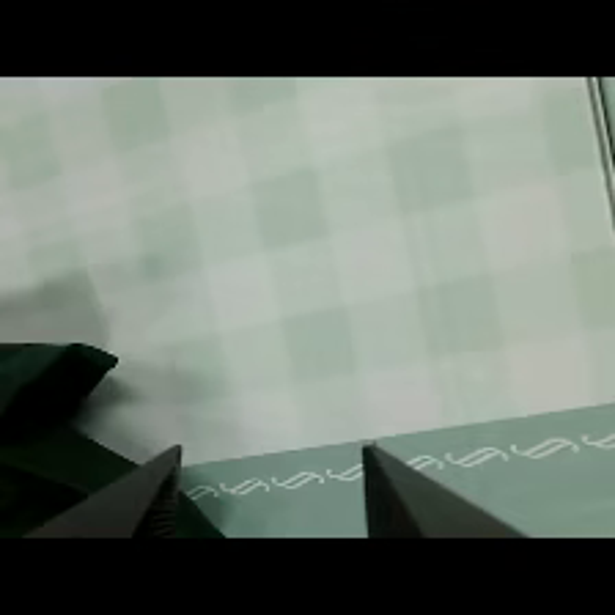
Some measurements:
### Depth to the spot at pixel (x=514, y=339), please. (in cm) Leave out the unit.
34.0

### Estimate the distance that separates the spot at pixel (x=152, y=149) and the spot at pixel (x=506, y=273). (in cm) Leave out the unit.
21.8

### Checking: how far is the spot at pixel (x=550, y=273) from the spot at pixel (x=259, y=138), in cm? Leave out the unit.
17.6

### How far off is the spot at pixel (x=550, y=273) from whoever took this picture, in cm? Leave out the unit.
33.1

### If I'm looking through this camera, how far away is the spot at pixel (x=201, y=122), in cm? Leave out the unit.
37.1

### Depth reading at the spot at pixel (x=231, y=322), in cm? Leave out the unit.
38.3

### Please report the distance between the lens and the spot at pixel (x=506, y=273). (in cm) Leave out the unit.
33.7

